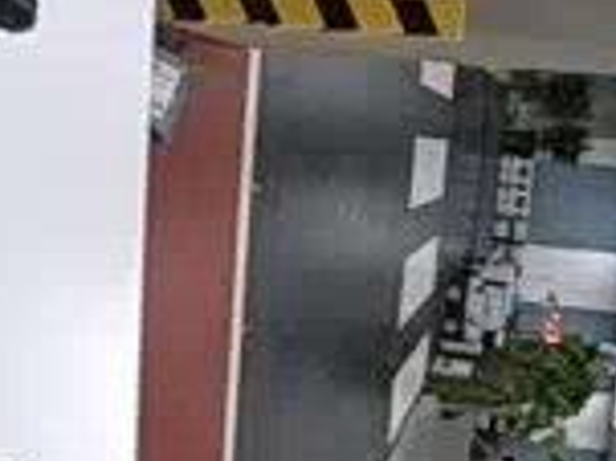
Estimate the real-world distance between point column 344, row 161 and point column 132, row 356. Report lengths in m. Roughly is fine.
Just about 4.1 m.
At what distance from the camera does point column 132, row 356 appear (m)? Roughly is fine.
It's 0.5 m away.
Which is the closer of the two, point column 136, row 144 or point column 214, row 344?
Point column 136, row 144 sits closer.
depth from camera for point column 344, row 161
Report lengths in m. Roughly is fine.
4.5 m.
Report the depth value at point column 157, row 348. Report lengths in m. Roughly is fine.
It's roughly 2.6 m from the lens.
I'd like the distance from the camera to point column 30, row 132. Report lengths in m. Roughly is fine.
Roughly 0.4 m.
